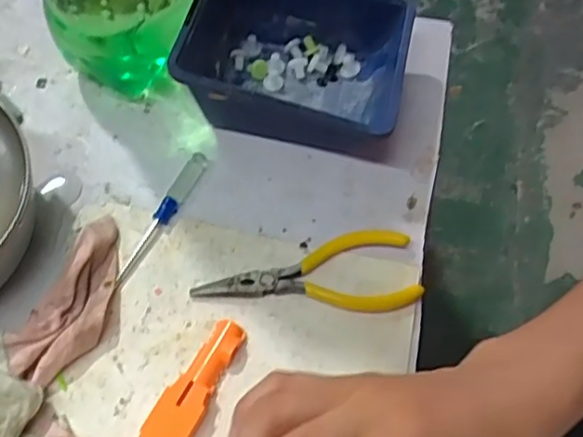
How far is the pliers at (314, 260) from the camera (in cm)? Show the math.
Opposite edges: (189, 291), (424, 291)
True size parallel to the image plane ~ 13.6 cm
Apparent size = 424 - 189 = 235 px
Focal length ~ 620 px
Distance from the camera = focal length * true size / apparent size = 620 * 13.6 / 235 = 35.9 cm
